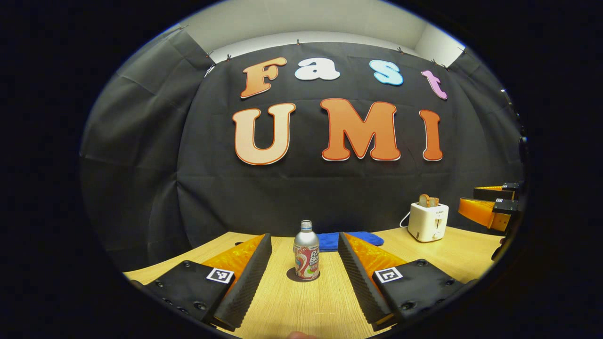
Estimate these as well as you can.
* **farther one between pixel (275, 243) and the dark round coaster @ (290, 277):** pixel (275, 243)
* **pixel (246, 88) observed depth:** 69 centimetres
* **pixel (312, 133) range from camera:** 64 centimetres
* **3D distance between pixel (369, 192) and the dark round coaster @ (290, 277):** 49 centimetres
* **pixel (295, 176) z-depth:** 64 centimetres
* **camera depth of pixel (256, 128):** 68 centimetres
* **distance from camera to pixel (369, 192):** 61 centimetres
